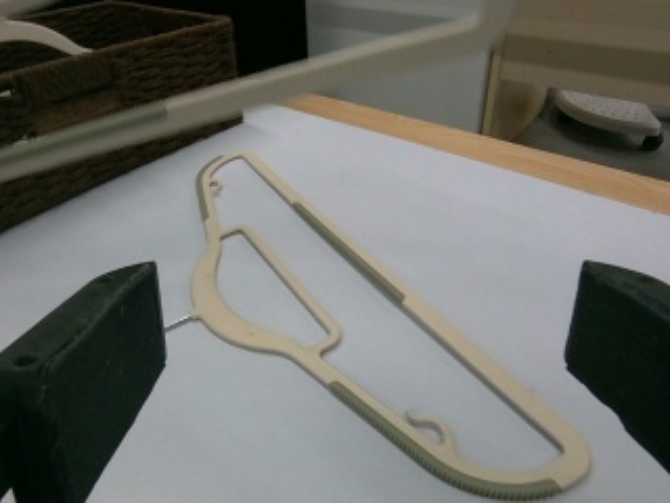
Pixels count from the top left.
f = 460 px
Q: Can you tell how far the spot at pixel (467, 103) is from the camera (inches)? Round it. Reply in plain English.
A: I'd estimate 59 inches.
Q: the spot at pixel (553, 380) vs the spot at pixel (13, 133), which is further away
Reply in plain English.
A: The spot at pixel (13, 133) is more distant.
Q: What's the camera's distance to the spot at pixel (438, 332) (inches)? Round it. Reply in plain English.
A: 11 inches or so.
